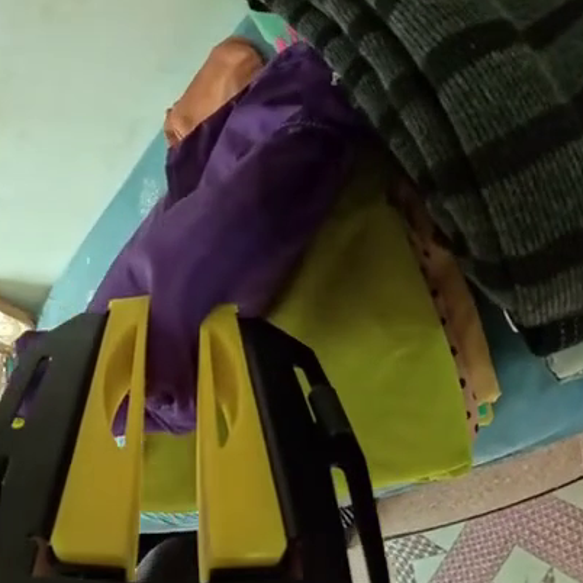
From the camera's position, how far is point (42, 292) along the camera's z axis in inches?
64.35

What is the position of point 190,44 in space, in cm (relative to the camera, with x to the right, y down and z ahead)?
(-23.7, -68.6, 98.7)

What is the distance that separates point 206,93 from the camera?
848 millimetres

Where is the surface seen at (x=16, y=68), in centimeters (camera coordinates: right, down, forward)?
(-71.6, -64.8, 85.7)

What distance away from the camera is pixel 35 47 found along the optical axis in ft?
2.733

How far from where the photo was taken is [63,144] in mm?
1105

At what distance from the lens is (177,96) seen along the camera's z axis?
1.109m

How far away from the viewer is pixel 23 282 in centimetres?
155.0

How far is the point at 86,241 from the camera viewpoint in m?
1.388

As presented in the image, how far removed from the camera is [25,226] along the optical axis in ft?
4.309

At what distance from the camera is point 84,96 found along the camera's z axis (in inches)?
39.65

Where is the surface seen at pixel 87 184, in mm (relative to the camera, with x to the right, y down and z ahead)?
(-688, -384, 1258)
